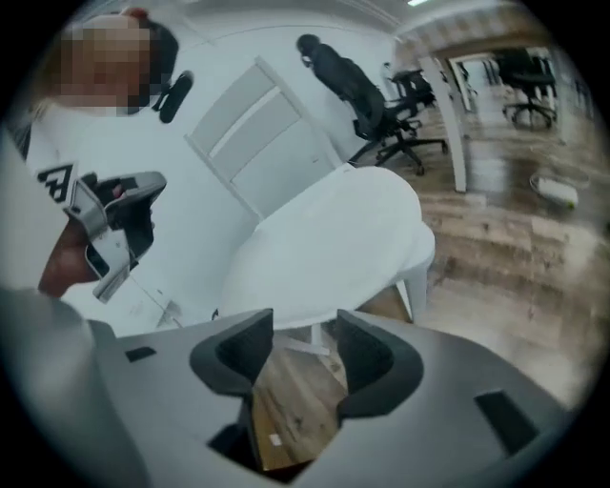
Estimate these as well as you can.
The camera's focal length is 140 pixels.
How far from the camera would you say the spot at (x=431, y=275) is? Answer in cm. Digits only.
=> 39.8
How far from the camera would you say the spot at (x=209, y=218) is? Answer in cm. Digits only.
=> 96.6
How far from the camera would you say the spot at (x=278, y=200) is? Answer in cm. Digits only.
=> 120.8
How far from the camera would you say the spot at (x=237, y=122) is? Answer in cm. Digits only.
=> 88.1
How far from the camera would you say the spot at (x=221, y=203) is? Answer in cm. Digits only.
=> 98.9
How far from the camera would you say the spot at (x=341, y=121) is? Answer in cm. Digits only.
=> 132.7
